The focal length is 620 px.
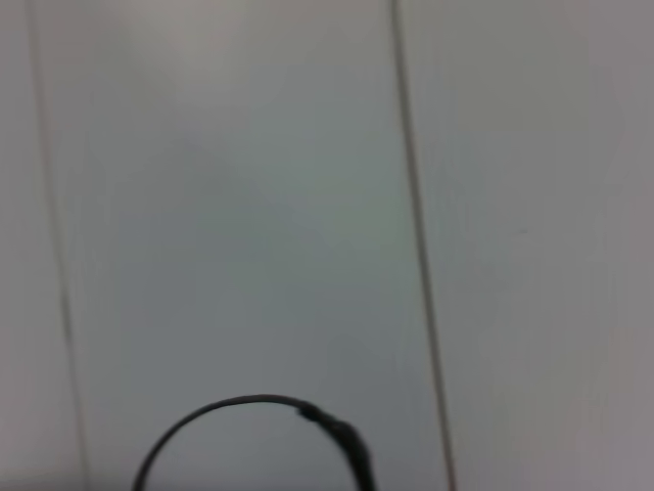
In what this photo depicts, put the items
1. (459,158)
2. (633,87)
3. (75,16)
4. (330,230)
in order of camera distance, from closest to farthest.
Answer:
(633,87) → (459,158) → (330,230) → (75,16)

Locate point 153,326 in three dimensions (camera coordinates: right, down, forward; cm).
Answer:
(-17.6, 7.8, 60.7)

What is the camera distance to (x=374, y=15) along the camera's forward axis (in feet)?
1.588

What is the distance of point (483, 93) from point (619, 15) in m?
0.101

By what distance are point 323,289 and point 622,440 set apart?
0.830 ft

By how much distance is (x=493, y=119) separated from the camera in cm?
46.2

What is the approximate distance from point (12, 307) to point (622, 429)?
0.599 m

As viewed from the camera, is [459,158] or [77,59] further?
[77,59]

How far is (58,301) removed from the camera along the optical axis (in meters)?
0.650

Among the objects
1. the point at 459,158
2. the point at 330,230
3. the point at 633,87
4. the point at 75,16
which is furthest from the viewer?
the point at 75,16

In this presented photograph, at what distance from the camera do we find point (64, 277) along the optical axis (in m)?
0.645

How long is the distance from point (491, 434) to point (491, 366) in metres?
0.053

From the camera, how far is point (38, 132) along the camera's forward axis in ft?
2.116

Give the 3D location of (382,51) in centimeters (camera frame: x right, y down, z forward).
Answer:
(3.8, -15.3, 48.7)

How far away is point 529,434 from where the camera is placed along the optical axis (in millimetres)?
473

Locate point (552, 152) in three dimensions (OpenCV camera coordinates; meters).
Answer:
(0.158, -0.068, 0.449)

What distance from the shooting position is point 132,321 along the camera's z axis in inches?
24.30

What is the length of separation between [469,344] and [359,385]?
4.02 inches

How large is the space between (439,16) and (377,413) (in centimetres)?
31.9

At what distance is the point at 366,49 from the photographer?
0.492 meters

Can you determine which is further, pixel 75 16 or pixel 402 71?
pixel 75 16

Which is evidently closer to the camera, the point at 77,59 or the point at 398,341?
the point at 398,341

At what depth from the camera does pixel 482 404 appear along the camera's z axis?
0.484 meters
